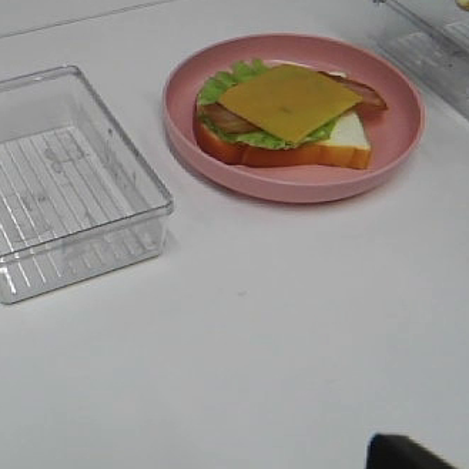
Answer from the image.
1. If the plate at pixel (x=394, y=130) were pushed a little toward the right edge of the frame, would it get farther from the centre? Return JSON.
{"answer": "yes"}
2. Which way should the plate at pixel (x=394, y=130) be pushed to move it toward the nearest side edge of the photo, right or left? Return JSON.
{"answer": "right"}
